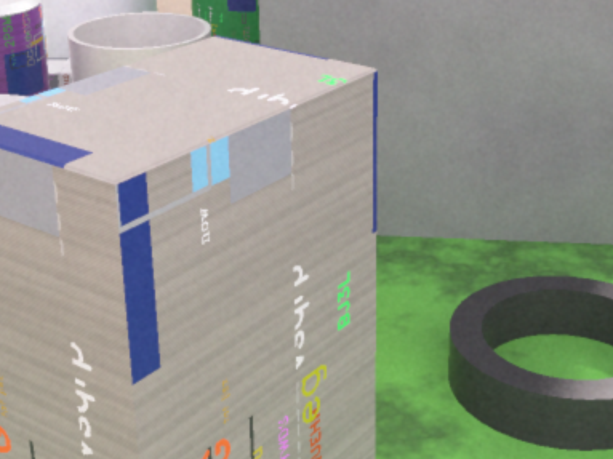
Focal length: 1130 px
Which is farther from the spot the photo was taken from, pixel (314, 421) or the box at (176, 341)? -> Pixel (314, 421)
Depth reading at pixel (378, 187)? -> About 24.4 inches
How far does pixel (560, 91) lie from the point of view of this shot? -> About 22.9 inches
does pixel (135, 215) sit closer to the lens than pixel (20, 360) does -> Yes
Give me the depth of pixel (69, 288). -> About 10.4 inches
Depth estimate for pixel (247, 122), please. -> About 10.7 inches
